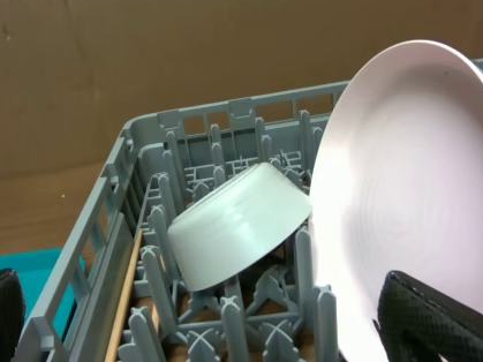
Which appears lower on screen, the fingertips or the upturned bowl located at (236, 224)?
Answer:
The fingertips
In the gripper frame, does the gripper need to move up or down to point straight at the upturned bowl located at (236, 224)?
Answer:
Down
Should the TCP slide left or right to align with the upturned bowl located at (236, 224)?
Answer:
Right
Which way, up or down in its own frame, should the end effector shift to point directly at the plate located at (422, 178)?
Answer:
Down
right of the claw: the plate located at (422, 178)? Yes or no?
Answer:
Yes
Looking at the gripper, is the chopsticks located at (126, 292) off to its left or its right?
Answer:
Left
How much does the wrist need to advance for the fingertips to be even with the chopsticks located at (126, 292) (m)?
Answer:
~0.169 meters
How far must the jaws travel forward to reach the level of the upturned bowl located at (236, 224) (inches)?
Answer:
~5.0 inches
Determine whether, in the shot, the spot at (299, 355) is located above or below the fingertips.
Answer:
Below
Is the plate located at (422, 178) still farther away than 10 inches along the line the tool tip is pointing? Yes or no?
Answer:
No
